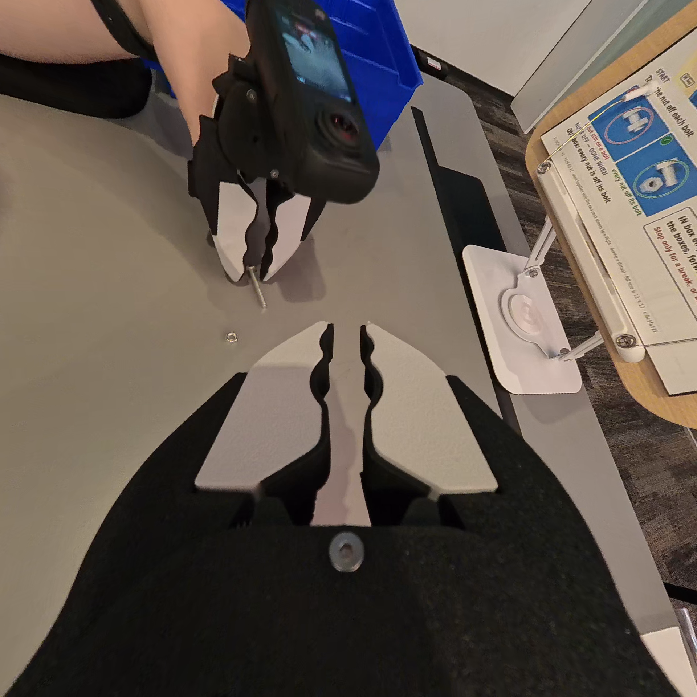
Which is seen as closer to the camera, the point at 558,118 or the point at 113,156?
the point at 113,156

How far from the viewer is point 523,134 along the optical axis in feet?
8.726

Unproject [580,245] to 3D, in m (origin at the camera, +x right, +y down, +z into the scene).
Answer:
(0.211, -0.094, 0.266)

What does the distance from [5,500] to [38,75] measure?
35.3 cm

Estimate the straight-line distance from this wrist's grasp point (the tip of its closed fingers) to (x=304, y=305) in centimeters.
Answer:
16.7

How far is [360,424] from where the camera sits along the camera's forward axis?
0.276 m

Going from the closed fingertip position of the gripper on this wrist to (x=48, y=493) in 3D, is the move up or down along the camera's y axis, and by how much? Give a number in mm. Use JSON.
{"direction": "down", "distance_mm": 101}

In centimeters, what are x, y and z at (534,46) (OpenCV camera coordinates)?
(153.2, -248.5, 240.8)

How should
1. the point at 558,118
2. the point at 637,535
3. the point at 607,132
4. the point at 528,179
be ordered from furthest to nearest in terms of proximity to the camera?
1. the point at 528,179
2. the point at 637,535
3. the point at 558,118
4. the point at 607,132

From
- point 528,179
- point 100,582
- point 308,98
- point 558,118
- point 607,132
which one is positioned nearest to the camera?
point 100,582

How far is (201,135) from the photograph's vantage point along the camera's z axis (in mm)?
173

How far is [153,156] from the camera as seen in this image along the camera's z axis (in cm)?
29.7

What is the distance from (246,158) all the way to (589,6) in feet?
12.072

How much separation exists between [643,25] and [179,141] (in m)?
3.641

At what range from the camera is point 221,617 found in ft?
0.136

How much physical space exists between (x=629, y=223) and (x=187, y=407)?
1.324 ft

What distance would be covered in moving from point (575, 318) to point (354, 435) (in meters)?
2.135

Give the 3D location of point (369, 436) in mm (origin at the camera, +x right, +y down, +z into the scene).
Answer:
(5, 22, 74)

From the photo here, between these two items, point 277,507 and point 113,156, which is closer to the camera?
point 277,507

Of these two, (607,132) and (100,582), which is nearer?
(100,582)

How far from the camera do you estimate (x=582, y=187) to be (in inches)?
11.15

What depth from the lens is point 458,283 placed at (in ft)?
1.321

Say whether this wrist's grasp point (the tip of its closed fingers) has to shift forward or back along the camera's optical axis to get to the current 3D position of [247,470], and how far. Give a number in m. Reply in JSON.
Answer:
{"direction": "back", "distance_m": 0.078}

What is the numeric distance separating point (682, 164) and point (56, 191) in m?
0.521

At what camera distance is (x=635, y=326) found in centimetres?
24.4

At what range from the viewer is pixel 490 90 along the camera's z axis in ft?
8.941

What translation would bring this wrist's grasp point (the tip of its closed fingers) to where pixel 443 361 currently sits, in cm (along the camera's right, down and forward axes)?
(11.1, 2.4, 19.9)
